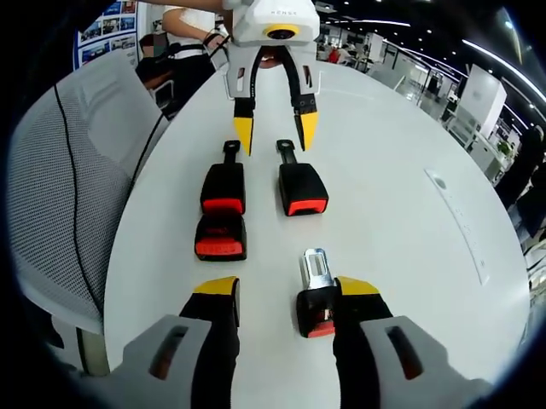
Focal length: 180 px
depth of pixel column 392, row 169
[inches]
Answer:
12.0 inches
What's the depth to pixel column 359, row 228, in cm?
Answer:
21.6 centimeters
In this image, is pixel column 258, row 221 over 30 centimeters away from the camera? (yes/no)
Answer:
no
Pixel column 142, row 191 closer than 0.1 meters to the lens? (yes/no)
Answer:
no
